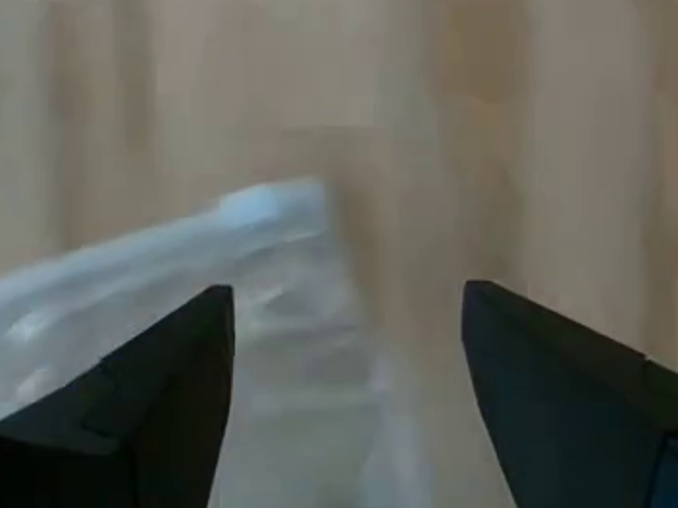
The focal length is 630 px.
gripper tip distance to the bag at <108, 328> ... 3.7 inches
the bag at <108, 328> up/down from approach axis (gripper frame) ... down: 1.6 inches
